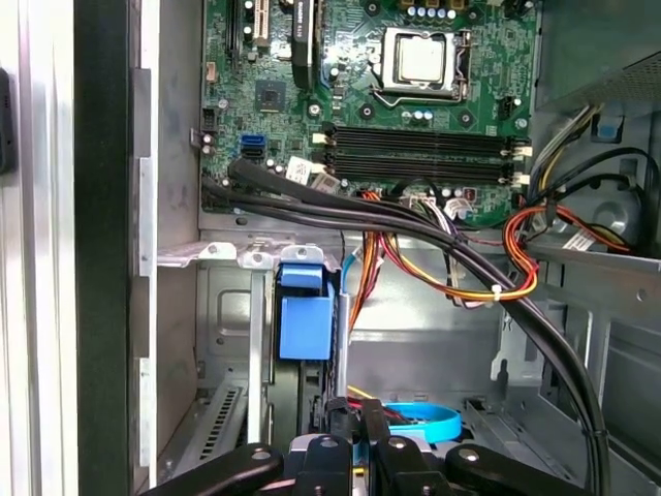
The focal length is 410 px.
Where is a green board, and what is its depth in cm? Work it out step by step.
Location: (503, 41)
Endpoints: (203, 89), (530, 89)
Span in pixels = 530 - 203 = 327 px
True span: about 24.4 cm
Depth = focal length * true span / span in pixels = 410 * 24.4 / 327 = 30.6 cm
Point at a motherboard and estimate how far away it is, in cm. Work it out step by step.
Location: (349, 97)
Endpoints: (203, 98), (529, 114)
Span in pixels = sqrt((529 - 203)^2 + (114 - 98)^2) = 326 px
True span: about 24.5 cm
Depth = focal length * true span / span in pixels = 410 * 24.5 / 326 = 30.8 cm
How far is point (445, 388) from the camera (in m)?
0.340
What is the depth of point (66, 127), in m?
0.306
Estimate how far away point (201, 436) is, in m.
0.242
